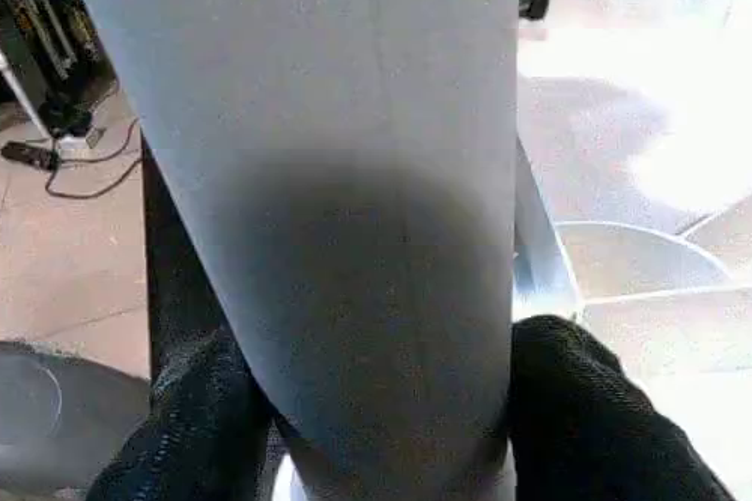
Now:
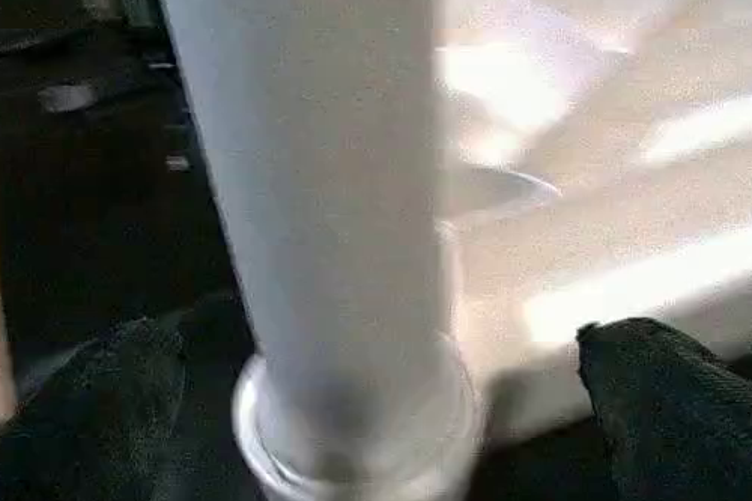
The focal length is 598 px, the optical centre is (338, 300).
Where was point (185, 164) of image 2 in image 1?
hidden
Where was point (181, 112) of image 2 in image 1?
hidden
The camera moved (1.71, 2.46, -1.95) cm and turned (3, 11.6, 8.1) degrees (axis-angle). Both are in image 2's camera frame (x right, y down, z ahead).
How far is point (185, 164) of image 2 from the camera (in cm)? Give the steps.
In image 1: hidden, so can't triangulate
Depth by eye: about 26.2 cm
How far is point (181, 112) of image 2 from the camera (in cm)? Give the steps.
In image 1: hidden, so can't triangulate
Depth by eye: about 29.3 cm
